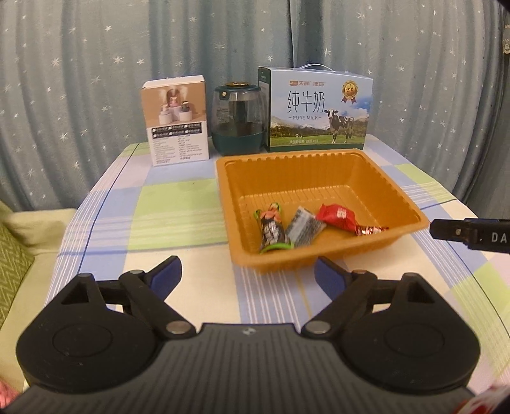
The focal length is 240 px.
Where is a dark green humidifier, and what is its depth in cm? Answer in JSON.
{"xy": [239, 131], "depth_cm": 49.2}
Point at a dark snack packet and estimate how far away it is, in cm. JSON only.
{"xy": [275, 239], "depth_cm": 28.4}
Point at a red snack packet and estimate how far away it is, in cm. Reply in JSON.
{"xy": [333, 214], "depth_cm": 32.5}
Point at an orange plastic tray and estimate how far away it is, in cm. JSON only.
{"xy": [307, 178], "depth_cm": 40.8}
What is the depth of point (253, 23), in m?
0.504
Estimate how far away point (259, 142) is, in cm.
52.5
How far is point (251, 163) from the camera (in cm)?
38.0
